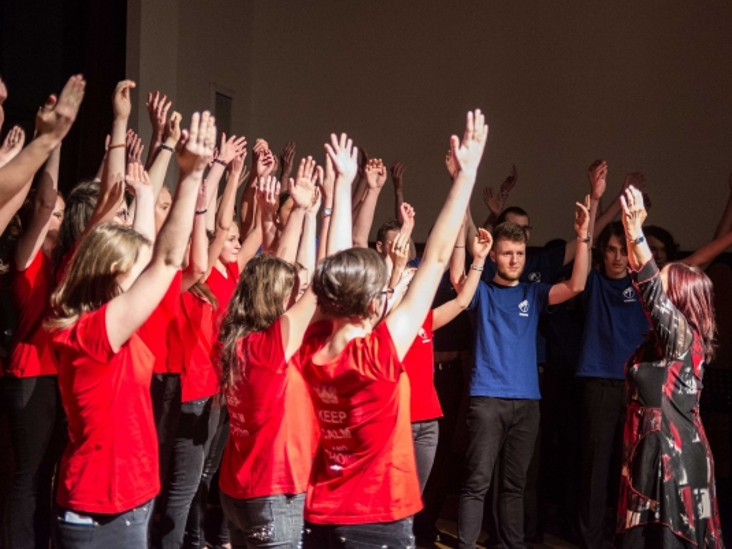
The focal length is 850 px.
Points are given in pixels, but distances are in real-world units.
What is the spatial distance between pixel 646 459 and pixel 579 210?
1.19 meters

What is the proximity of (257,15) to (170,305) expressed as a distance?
3.77 meters

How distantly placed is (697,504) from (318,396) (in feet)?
4.62

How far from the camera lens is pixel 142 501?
6.75ft

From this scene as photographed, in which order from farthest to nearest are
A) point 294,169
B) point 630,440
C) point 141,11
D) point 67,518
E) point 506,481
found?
point 294,169 → point 141,11 → point 506,481 → point 630,440 → point 67,518

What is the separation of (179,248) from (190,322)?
137cm

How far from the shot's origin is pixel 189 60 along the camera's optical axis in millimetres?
5505

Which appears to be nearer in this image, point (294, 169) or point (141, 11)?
point (141, 11)

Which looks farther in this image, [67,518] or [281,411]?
[281,411]

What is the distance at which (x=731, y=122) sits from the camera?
16.4ft

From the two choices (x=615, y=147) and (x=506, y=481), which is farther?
(x=615, y=147)

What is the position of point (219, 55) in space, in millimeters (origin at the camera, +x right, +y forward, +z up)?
(-997, 5818, 1491)

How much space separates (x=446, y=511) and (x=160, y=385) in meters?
2.08

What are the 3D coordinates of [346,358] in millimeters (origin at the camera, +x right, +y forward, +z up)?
(-47, 2078, -203)

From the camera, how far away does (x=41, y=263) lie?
2.98m

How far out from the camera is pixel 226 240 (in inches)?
140

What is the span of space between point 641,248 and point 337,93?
3.63 meters

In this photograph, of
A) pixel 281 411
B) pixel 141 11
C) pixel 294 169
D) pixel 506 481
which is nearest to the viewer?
pixel 281 411

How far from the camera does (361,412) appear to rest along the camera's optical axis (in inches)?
81.7

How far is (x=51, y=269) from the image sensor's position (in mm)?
3032

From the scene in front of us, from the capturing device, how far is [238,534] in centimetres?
280

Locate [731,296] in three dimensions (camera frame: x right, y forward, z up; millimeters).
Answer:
(2034, 4763, -122)

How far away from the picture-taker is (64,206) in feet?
10.3
